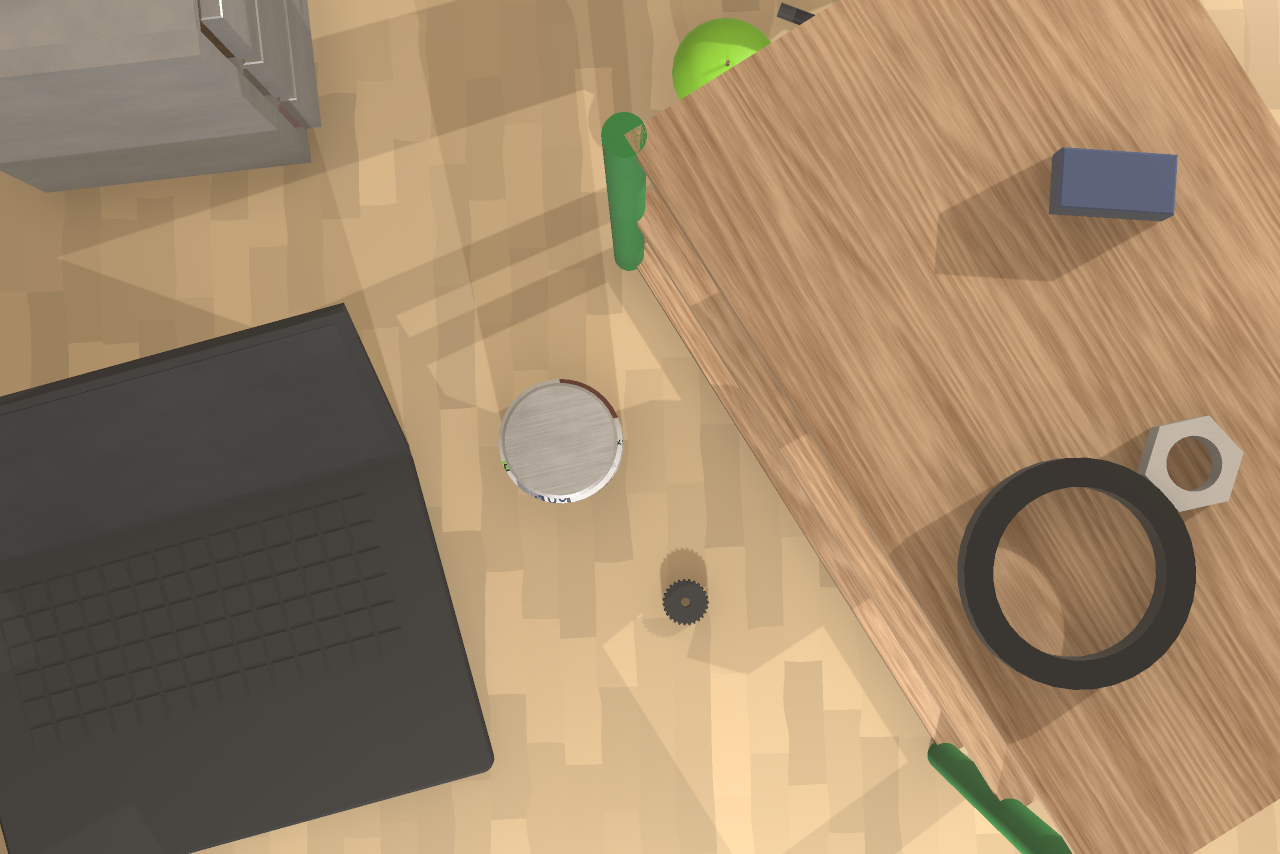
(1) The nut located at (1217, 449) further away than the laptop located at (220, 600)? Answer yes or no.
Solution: No.
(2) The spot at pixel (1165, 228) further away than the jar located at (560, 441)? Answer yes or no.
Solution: No.
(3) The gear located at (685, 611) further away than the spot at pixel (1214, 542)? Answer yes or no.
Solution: Yes.
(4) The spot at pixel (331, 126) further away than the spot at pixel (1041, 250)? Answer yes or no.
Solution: Yes.
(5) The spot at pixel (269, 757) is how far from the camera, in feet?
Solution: About 6 feet.
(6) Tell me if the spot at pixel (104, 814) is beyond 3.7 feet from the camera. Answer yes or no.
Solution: Yes.
